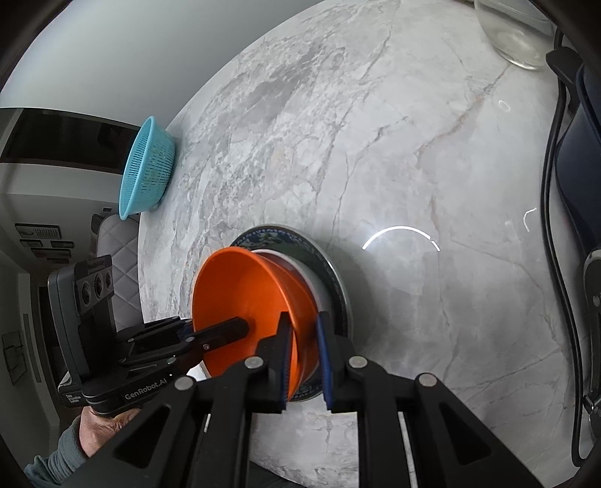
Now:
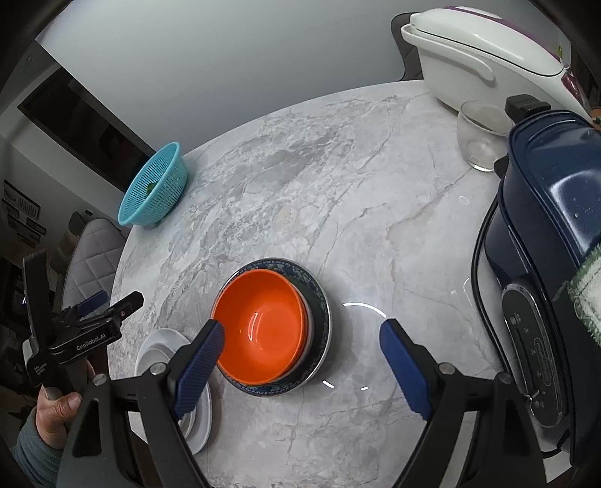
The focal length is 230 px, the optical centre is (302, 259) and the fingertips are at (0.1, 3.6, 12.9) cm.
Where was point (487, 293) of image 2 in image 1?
[561, 243]
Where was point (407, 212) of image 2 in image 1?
[439, 126]
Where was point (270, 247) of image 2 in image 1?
[269, 202]
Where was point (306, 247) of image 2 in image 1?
[312, 195]
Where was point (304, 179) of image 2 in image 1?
[294, 108]
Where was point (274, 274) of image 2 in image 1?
[245, 253]
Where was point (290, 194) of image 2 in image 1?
[280, 130]
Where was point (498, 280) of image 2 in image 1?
[576, 229]
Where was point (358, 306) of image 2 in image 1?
[392, 272]
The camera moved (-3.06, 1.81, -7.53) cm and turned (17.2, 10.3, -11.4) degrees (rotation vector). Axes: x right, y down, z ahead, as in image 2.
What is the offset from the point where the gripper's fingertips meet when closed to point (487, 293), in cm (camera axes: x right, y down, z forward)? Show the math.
Match in image 1: (561, 243)
Lens distortion: significant, but it mostly cancels in the depth
Without the rotation = (561, 243) rotated by (-17.2, -10.3, 11.4) degrees = (485, 353)
Parallax in y = 353 - 293 = 60 px
Pixels from centre = 353 - 259 = 94 px
Depth = (focal length * move down - pixels from centre * move ahead) / parallax = (230 * 1.81 - 94 * (-7.53)) / 60 = (416.3 - (-707.82)) / 60 = 1124.12 / 60 = 18.7 cm
Right of the camera ≈ 20.1 cm
Down from the camera ≈ 3.7 cm
From the fingertips = (right, down, depth) - fingertips = (20.1, 3.7, 18.7) - (0.1, 3.6, 12.9) = (20.0, 0.1, 5.8) cm
Would closing now pinch that exact spot? no
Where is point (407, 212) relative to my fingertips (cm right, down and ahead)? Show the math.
Match in image 1: (439, 126)
Lens distortion: too large to triangulate
Depth by eye ≈ 25.8 cm
Right of the camera ≈ 13.0 cm
Down from the camera ≈ -5.7 cm
From the fingertips = (right, down, depth) - fingertips = (13.0, -5.7, 25.8) - (0.1, 3.6, 12.9) = (12.9, -9.3, 12.9) cm
Would closing now pinch that exact spot? no
